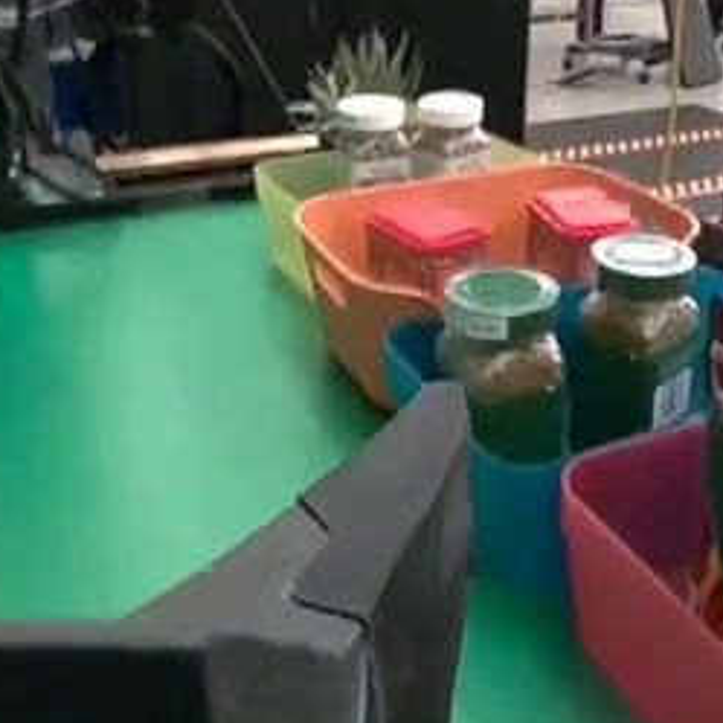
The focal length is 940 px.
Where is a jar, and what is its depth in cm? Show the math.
Pixel: (500, 349)
Edges: (446, 371), (565, 361)
Apparent size = √((565 − 446)² + (371 − 361)²) = 119 px
True size ≈ 4.6 cm
Depth = focal length × true size ÷ apparent size = 940 × 4.6 ÷ 119 = 36.3 cm
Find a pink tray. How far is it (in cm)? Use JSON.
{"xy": [637, 500], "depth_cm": 34.9}
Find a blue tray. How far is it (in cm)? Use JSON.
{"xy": [521, 553], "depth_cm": 34.8}
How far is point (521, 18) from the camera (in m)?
2.58
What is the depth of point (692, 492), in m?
0.36
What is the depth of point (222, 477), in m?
0.43
